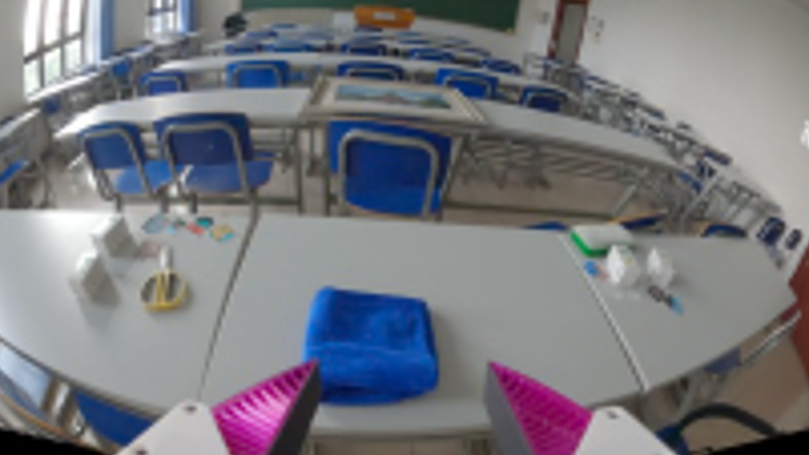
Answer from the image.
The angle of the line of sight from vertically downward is 54 deg.
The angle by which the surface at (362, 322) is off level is 3 deg.
